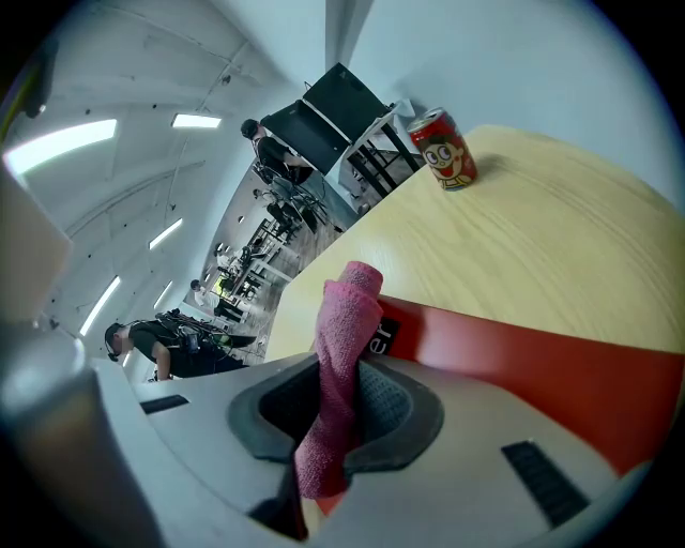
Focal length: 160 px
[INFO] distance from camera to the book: Not in frame
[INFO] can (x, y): (446, 149)
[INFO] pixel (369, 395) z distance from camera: 3.0 inches
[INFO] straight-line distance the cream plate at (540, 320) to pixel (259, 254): No cream plate visible
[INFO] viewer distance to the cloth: 3.5 inches
